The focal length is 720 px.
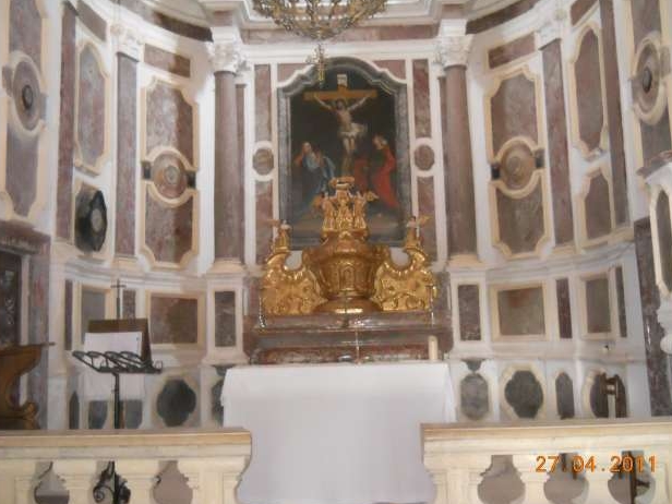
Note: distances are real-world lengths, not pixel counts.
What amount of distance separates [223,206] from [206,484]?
786cm

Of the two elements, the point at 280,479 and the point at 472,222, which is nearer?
the point at 280,479

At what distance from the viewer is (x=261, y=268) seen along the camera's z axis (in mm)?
10938

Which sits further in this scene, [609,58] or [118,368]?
[609,58]

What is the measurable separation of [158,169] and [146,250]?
1.26 m

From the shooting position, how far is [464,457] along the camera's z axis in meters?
3.18

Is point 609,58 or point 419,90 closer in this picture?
point 609,58

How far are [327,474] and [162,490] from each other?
1.89 m

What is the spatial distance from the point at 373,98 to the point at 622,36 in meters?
4.34

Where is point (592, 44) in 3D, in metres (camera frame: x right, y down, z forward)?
(3.25, -2.63, 9.16)

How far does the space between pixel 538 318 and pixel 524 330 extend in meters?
0.30

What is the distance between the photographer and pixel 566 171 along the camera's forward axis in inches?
387

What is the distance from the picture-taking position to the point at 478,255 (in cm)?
1084

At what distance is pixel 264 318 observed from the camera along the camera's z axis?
9.82m

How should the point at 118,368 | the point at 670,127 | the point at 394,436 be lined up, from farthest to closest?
1. the point at 670,127
2. the point at 394,436
3. the point at 118,368

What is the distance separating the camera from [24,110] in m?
7.62

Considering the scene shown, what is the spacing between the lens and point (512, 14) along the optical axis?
35.8ft

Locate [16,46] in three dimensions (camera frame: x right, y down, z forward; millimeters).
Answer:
(-3266, -2105, 7429)

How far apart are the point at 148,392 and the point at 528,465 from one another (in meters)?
7.60

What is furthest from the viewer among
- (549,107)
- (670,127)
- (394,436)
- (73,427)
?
(549,107)

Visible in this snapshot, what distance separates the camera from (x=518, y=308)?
10.4 meters

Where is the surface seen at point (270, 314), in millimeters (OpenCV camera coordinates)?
(-902, 857, 9897)

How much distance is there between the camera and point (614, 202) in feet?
27.8
